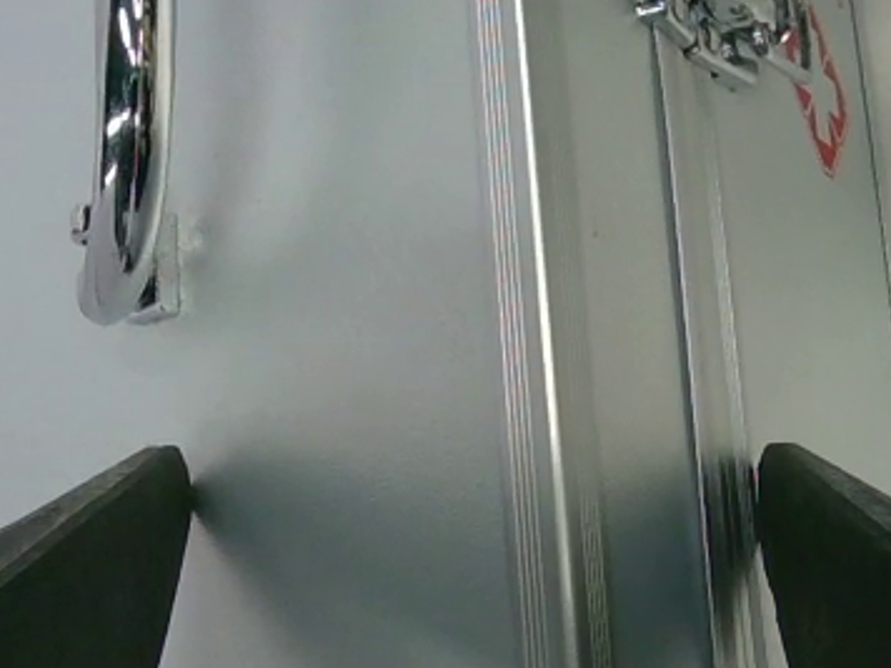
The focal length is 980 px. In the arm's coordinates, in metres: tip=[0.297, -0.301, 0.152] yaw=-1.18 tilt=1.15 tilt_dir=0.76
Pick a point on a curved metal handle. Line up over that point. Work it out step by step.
Curved metal handle: at (123, 228)
Going straight down, the gripper lands at: (470, 466)
Error right in the picture ≈ -0.035 m
Error up in the picture ≈ 0.035 m
Picture right, in the arm's axes = (cos(yaw), sin(yaw)) = (cos(-1.18), sin(-1.18)) = (0.381, -0.925)
Picture up, in the arm's axes = (-sin(yaw), cos(yaw)) = (0.925, 0.381)
Move = error right × picture right + error up × picture up = -0.035 × (0.381, -0.925) + 0.035 × (0.925, 0.381) = (0.019, 0.046) m
Goal = tip + move = (0.297, -0.301) + (0.019, 0.046) = (0.316, -0.255) m
Length of the move = √(0.019² + 0.046²) = 0.050 m
Lined up before the move (within 0.02 m)? 0.050 ≥ 0.02, so no
